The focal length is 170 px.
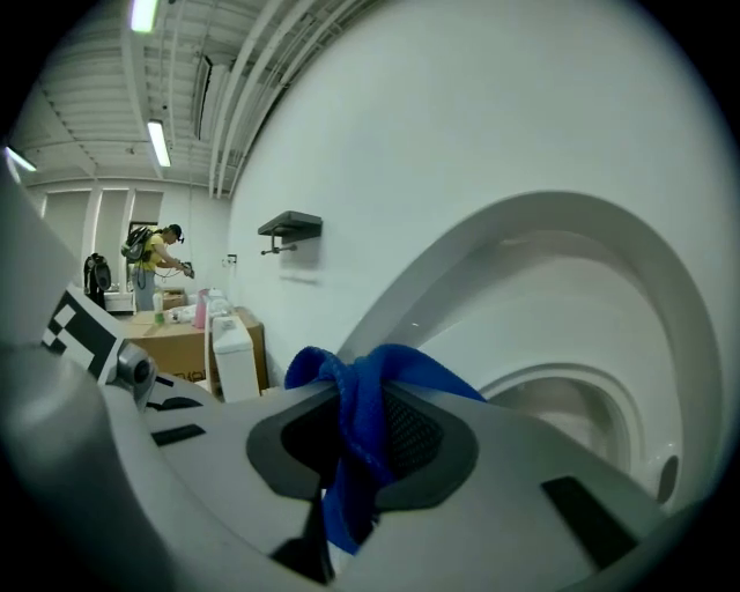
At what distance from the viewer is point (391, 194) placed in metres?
0.292

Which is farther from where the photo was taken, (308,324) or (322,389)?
(308,324)

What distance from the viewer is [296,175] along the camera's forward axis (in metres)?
0.575

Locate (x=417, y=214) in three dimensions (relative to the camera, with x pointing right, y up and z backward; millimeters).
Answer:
(78, 129, -260)

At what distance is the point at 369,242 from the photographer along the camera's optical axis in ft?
1.085

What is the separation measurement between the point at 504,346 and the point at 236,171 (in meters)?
3.887

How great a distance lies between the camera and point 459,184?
0.211 m

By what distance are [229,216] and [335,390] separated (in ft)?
15.374

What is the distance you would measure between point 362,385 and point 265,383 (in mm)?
1080

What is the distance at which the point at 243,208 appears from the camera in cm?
150.2

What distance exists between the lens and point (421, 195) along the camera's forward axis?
253 millimetres

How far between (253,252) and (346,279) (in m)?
0.982

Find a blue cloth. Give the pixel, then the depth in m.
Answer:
(360,431), 0.080 m

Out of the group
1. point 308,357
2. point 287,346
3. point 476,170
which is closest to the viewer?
point 308,357

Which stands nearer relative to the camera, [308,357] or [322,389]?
[322,389]

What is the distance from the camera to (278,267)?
0.674 meters

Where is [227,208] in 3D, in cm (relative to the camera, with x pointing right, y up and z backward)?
(-317.3, 193.8, -304.9)

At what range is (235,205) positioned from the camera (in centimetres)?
220.9
